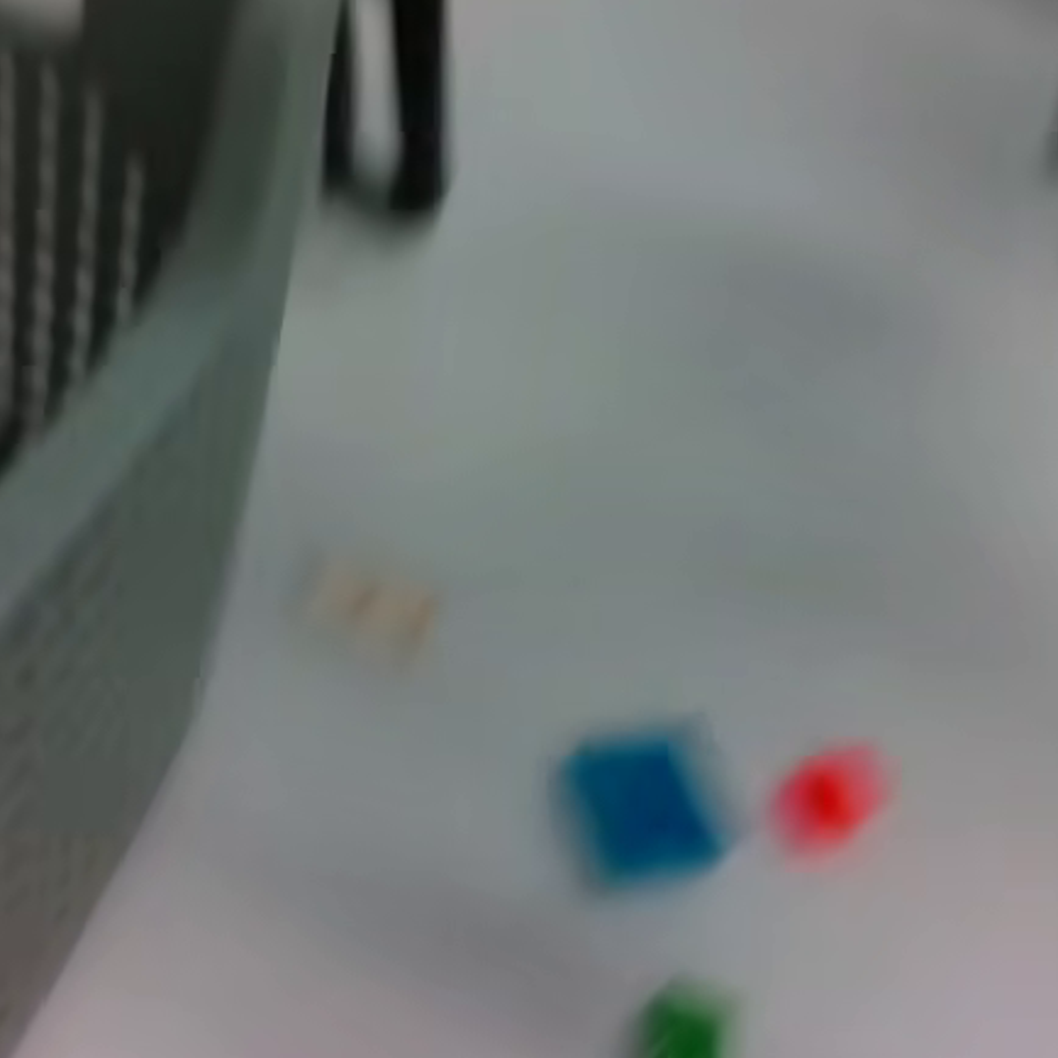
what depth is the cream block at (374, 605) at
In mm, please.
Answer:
385 millimeters
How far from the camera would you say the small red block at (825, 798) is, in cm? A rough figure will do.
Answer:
37 centimeters
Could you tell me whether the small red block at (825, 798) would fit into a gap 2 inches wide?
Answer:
yes
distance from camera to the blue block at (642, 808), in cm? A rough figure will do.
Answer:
35 centimeters
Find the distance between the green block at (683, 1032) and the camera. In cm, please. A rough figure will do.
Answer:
31 centimeters
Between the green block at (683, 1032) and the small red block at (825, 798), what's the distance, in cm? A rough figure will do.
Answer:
8 centimeters
